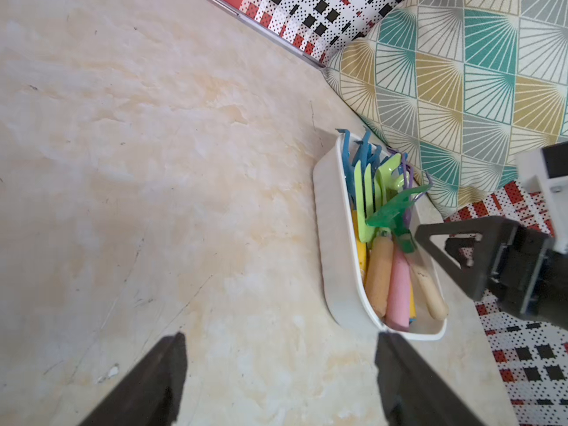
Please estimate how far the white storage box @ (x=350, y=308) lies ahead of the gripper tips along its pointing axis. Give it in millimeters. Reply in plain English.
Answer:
Looking down the gripper's axis, the fingertips are behind the white storage box @ (x=350, y=308) by 159 mm.
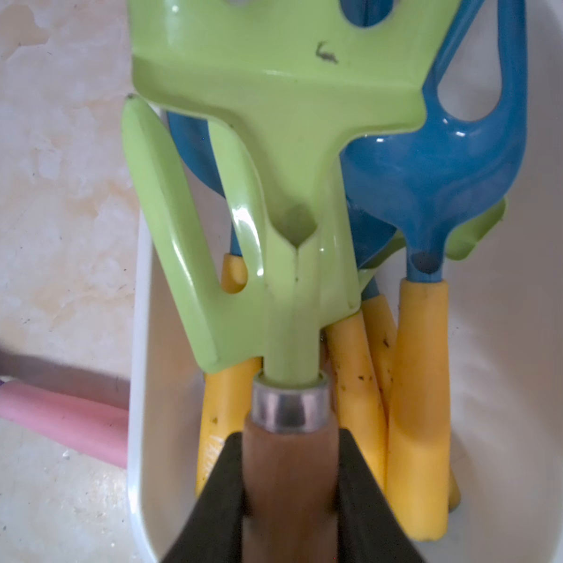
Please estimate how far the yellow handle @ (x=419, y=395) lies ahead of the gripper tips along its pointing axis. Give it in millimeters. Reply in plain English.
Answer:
Looking down the gripper's axis, the fingertips are behind the yellow handle @ (x=419, y=395) by 29 mm.
